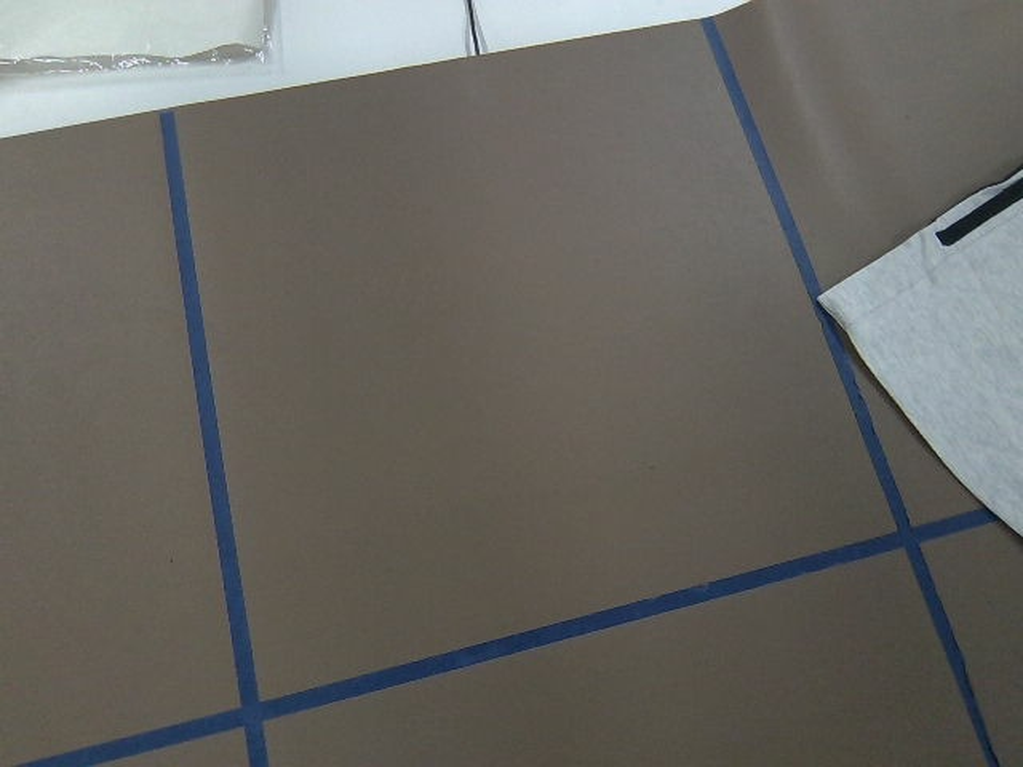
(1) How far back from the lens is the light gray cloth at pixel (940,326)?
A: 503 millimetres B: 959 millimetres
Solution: A
